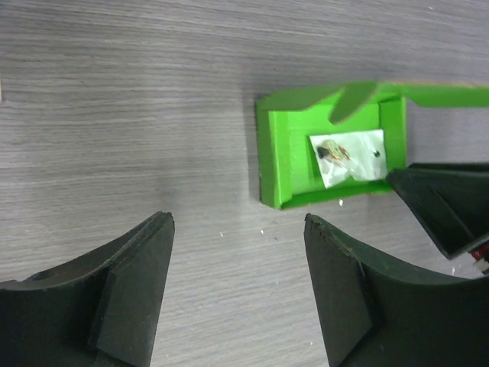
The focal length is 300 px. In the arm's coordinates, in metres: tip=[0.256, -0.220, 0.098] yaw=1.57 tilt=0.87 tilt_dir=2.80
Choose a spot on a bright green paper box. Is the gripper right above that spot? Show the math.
Bright green paper box: at (345, 115)
Where the gripper would land: (199, 202)
Error right in the image ≈ 0.037 m
Error up in the image ≈ 0.049 m
Image right, in the arm's axes = (cos(yaw), sin(yaw)) = (cos(1.57), sin(1.57)) = (0.001, 1.000)
Image up, in the arm's axes = (-sin(yaw), cos(yaw)) = (-1.000, 0.001)
Move = error right * image right + error up * image up = 0.037 * (0.001, 1.000) + 0.049 * (-1.000, 0.001) = (-0.049, 0.037) m
New position = tip + move = (0.256, -0.220) + (-0.049, 0.037) = (0.207, -0.183) m
Distance to move = sqrt((-0.049)^2 + 0.037^2) = 0.061 m
Lined up (within 0.02 m)? 0.061 >= 0.02, so no
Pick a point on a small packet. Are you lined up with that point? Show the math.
Small packet: at (347, 154)
Where the gripper would land: (199, 202)
Error right in the image ≈ 0.129 m
Error up in the image ≈ 0.036 m
Image right, in the arm's axes = (cos(yaw), sin(yaw)) = (cos(1.57), sin(1.57)) = (0.001, 1.000)
Image up, in the arm's axes = (-sin(yaw), cos(yaw)) = (-1.000, 0.001)
Move = error right * image right + error up * image up = 0.129 * (0.001, 1.000) + 0.036 * (-1.000, 0.001) = (-0.036, 0.129) m
New position = tip + move = (0.256, -0.220) + (-0.036, 0.129) = (0.220, -0.091) m
Distance to move = sqrt((-0.036)^2 + 0.129^2) = 0.134 m
Lined up (within 0.02 m)? 0.134 >= 0.02, so no
